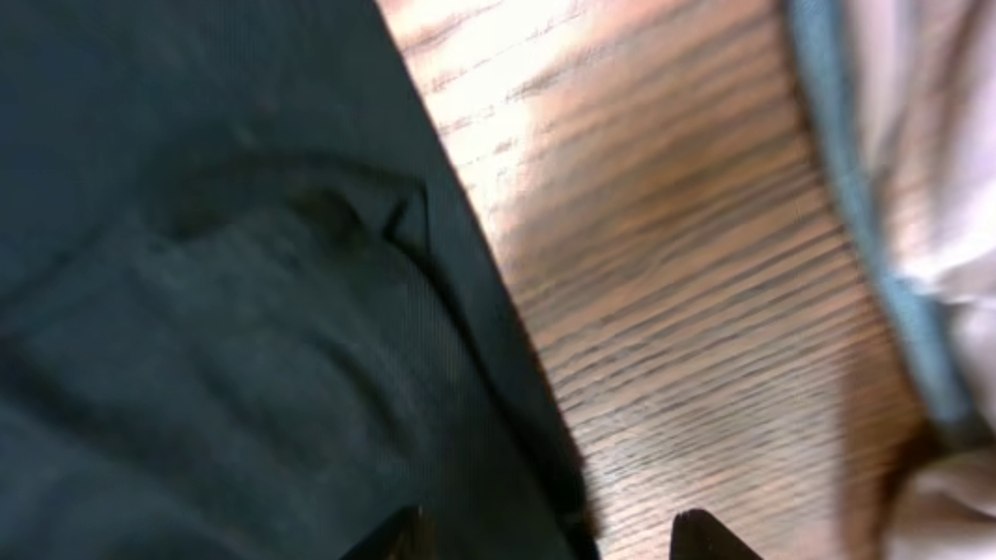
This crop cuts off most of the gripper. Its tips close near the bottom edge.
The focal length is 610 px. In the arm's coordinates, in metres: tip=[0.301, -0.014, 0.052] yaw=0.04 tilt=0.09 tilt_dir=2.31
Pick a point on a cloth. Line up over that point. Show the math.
Cloth: at (249, 378)
Spot straight below the gripper: (564, 372)
Error right in the image ≈ -0.083 m
Error up in the image ≈ -0.006 m
Image right, in the arm's axes = (cos(yaw), sin(yaw)) = (cos(0.04), sin(0.04)) = (0.999, 0.040)
Image up, in the arm's axes = (-sin(yaw), cos(yaw)) = (-0.040, 0.999)
Move = error right * image right + error up * image up = -0.083 * (0.999, 0.040) + (-0.006) * (-0.040, 0.999) = (-0.083, -0.009) m
New position = tip + move = (0.301, -0.014) + (-0.083, -0.009) = (0.218, -0.023) m
Length of the move = sqrt((-0.083)^2 + (-0.009)^2) = 0.083 m
Lined up to begin with (within 0.02 m)? 0.083 >= 0.02, so no
